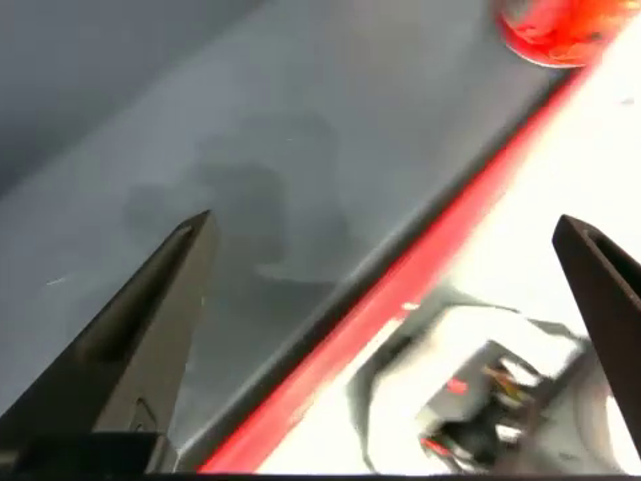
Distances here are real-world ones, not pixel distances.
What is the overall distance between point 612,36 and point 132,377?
0.919ft

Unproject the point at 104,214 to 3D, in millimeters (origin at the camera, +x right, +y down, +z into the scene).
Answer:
(-100, -12, 213)

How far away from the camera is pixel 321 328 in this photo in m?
0.200

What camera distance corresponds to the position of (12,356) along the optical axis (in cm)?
19.5

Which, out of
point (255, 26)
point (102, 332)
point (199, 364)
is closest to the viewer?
point (102, 332)

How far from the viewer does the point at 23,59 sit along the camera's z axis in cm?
23.5

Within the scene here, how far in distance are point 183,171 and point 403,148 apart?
0.360ft

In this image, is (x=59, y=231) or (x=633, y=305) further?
(x=59, y=231)

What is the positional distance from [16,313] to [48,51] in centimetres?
13.3

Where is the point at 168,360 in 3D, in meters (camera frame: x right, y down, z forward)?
(-0.032, 0.026, 0.096)

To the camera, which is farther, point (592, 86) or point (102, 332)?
point (592, 86)

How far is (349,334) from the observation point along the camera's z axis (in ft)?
0.666

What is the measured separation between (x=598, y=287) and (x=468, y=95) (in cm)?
16.0

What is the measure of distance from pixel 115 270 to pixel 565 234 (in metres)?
0.184

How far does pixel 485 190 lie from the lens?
0.728 feet

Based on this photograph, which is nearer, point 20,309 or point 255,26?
point 20,309

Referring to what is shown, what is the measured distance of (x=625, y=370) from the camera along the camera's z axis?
0.089 meters

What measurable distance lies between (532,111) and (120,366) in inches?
9.21

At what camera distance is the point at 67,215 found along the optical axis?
213 millimetres

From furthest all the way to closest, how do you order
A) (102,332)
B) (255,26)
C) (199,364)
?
1. (255,26)
2. (199,364)
3. (102,332)

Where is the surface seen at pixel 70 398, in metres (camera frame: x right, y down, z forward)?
(-0.039, 0.025, 0.072)

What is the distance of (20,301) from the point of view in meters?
0.202

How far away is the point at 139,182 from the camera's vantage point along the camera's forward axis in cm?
21.8
